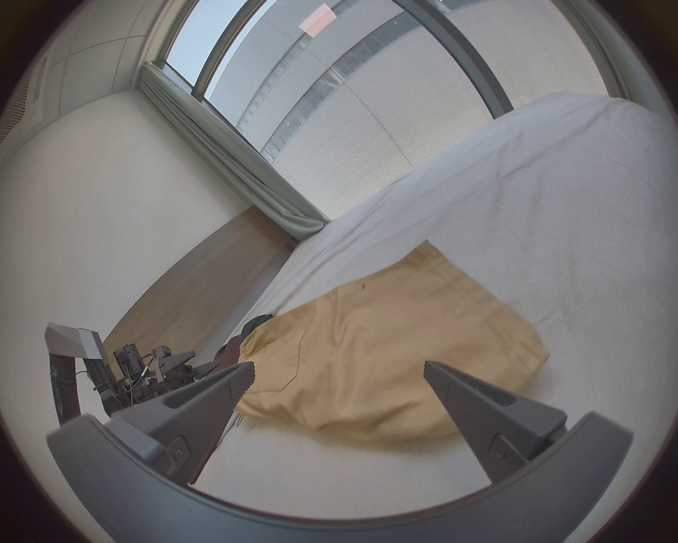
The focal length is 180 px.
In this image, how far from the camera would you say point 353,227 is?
2.353 ft

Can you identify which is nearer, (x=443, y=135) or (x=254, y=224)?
(x=443, y=135)

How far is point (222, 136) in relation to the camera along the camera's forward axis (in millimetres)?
935

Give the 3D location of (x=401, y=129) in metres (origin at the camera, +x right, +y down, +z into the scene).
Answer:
(0.355, -0.785, 0.824)

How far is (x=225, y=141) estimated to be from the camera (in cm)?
95.6

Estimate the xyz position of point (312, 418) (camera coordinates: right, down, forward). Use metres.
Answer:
(-0.028, 0.167, 0.174)

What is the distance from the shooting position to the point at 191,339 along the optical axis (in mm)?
716

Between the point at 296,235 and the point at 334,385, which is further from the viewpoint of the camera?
the point at 296,235

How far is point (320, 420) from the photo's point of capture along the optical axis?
0.165 metres

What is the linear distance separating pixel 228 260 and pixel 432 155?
127.5 centimetres

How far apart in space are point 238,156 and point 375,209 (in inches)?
39.80

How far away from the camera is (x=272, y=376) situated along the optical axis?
0.256 m

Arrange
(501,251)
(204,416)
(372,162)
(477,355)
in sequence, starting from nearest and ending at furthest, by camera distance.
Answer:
(204,416) → (477,355) → (501,251) → (372,162)

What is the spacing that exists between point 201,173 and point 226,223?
0.502 metres

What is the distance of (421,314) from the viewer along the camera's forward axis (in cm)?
20.0

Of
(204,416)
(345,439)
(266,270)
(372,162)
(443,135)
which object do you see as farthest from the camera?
(266,270)

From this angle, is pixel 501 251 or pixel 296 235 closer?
pixel 501 251

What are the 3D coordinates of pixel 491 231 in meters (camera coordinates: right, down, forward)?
(0.223, -0.059, 0.213)

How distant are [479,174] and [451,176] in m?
0.109

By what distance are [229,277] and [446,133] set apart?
1.469m

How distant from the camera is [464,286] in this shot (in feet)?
0.599

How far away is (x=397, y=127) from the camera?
82.4cm

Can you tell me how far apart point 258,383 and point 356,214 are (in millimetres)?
795
